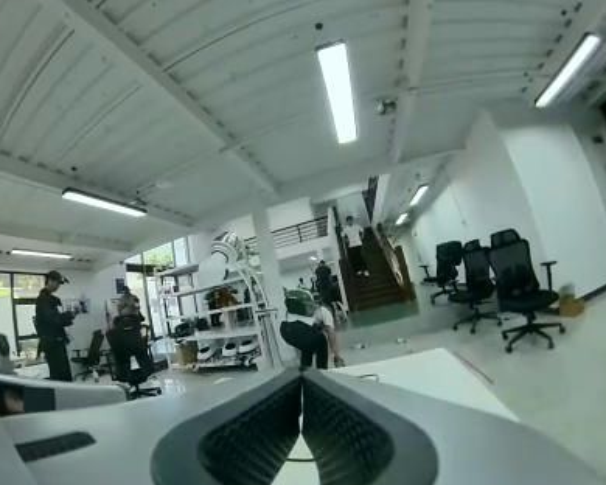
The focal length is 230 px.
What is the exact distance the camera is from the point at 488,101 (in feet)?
7.889

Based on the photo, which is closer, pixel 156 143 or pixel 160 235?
pixel 156 143

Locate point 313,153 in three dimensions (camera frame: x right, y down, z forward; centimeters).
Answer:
(14.0, -125.6, 319.3)

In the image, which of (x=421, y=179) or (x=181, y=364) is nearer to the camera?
(x=181, y=364)

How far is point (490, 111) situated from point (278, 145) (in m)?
2.859

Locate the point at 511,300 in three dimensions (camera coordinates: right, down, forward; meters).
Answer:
(1.998, 0.528, 1.751)

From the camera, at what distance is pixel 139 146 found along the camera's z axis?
2.196 m

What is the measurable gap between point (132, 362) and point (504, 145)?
531.5 centimetres

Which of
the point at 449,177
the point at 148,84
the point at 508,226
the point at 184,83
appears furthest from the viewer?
the point at 449,177

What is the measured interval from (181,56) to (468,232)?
15.481 feet

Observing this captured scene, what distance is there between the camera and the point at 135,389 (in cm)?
228.5

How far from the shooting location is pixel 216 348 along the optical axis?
3.515m

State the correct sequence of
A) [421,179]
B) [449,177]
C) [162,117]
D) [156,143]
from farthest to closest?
1. [421,179]
2. [449,177]
3. [156,143]
4. [162,117]

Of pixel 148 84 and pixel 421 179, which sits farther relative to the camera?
pixel 421 179

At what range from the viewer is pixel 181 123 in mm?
2100

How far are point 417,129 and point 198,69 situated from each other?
277.4cm

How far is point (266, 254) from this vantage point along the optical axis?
3.803m

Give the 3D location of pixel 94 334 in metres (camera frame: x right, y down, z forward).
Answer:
(-4.757, 2.025, 4.030)

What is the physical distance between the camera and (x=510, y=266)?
1.939m

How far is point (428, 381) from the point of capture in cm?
43.8

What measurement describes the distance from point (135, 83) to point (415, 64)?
93.60 inches

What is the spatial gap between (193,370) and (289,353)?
172.0 centimetres

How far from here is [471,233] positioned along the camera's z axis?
3653 millimetres
